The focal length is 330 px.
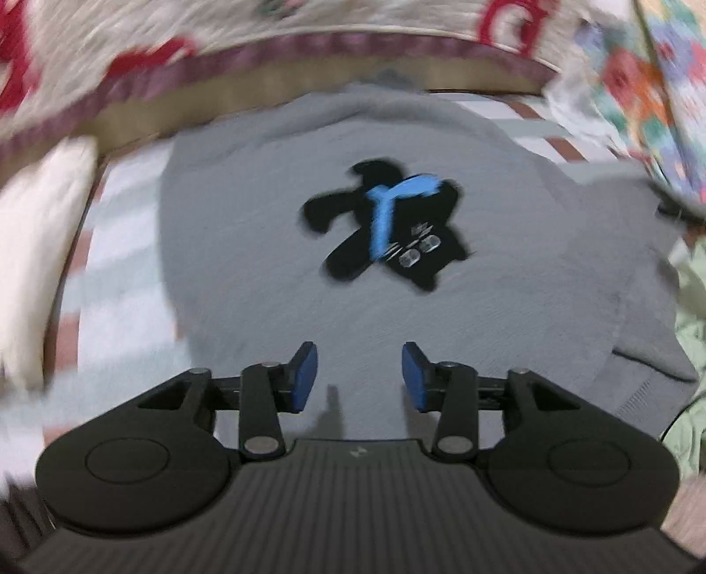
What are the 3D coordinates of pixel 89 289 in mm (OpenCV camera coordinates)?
(-319, 18, 298)

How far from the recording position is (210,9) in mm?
315

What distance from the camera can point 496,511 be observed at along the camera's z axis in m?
0.041

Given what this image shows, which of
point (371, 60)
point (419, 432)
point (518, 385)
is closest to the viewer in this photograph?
point (518, 385)

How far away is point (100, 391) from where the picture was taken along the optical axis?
0.240 m

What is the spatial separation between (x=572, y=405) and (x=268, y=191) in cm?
37.8

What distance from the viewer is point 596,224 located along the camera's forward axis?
38.4 cm

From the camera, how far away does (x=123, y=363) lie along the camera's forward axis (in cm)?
26.0

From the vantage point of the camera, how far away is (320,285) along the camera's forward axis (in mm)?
312

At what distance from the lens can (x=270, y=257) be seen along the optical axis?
329 millimetres

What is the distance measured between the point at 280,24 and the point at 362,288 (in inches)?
15.89

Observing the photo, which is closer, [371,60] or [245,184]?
[245,184]

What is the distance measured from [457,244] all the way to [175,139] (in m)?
0.462

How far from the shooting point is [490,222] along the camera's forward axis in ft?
1.192

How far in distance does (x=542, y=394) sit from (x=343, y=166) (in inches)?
14.78

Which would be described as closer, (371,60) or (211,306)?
(211,306)

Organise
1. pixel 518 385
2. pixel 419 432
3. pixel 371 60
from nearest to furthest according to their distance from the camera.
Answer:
1. pixel 518 385
2. pixel 419 432
3. pixel 371 60

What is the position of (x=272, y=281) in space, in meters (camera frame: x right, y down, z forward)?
(-0.082, 0.006, 0.315)

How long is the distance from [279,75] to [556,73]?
1.975ft

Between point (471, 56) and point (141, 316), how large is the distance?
2.175 ft

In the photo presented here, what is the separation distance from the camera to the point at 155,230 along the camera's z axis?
0.350 m

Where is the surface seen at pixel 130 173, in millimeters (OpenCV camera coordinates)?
(-352, -158, 409)

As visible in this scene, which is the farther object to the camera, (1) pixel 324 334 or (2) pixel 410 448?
(1) pixel 324 334
